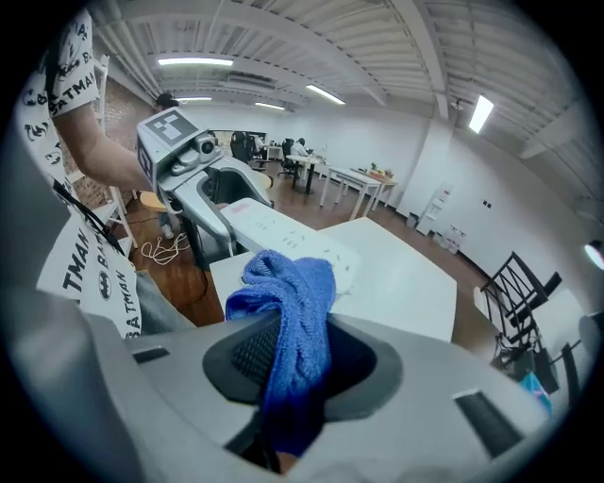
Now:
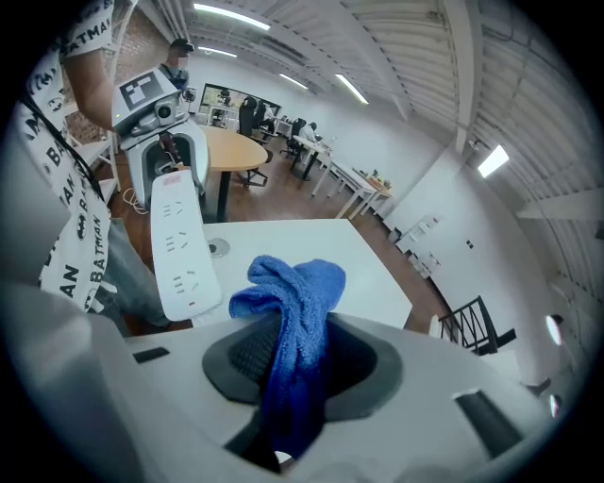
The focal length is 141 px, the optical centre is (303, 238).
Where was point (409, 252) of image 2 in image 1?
[431, 232]
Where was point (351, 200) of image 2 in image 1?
[359, 200]
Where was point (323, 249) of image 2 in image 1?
[354, 251]
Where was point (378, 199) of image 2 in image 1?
[385, 190]
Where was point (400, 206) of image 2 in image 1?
[408, 189]
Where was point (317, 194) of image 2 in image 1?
[325, 204]
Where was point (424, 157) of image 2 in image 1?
[414, 135]
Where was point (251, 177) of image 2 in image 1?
hidden
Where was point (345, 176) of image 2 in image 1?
[347, 178]
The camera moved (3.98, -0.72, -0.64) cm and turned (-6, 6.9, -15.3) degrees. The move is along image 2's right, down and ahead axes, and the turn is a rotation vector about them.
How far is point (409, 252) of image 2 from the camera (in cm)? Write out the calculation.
Match in image 1: (431, 232)
Lens distortion: too large to triangulate
Estimated depth ≈ 320.2 cm
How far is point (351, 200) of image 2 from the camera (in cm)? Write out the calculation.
Match in image 1: (359, 200)
Lens distortion: small
With the camera's turn undone = (359, 200) rotated by (6, -6.9, 15.3) degrees = (351, 200)
Parallax in x = 351 − 351 = 0 px, too small to triangulate
Estimated depth ≈ 230.0 cm
